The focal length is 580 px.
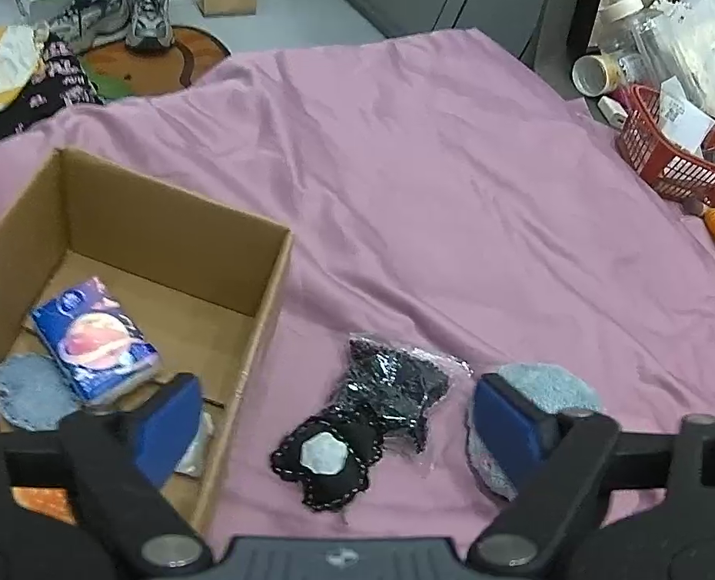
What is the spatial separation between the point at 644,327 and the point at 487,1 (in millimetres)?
1009

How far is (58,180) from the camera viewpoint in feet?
0.985

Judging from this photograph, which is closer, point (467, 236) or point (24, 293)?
point (24, 293)

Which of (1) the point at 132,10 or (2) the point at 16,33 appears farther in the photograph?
(1) the point at 132,10

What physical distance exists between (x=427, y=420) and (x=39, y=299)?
0.845ft

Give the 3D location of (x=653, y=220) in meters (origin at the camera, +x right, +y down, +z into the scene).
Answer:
(0.315, -0.068, 0.546)

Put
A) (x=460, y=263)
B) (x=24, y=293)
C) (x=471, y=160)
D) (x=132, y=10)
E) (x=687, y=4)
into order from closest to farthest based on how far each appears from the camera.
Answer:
(x=24, y=293) < (x=460, y=263) < (x=471, y=160) < (x=687, y=4) < (x=132, y=10)

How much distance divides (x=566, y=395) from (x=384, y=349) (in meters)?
0.120

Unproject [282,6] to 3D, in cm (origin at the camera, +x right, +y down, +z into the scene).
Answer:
(-20.1, -76.8, 140.6)

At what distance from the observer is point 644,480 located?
8.6 cm

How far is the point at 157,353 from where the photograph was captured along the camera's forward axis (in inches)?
12.06

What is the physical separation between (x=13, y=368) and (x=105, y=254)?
0.101 meters

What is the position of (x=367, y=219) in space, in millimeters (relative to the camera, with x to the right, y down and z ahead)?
(8, -55, 443)

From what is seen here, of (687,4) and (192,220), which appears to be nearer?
(192,220)

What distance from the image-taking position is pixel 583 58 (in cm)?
73.1

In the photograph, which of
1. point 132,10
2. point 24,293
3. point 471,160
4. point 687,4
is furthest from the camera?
point 132,10

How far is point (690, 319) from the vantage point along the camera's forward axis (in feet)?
1.589

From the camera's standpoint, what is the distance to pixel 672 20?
28.42 inches

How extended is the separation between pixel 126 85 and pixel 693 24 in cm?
108.8

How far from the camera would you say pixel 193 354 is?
33.7 cm

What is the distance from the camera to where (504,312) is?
428 mm

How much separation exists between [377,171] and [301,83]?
12.0 cm

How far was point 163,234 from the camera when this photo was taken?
0.324 metres
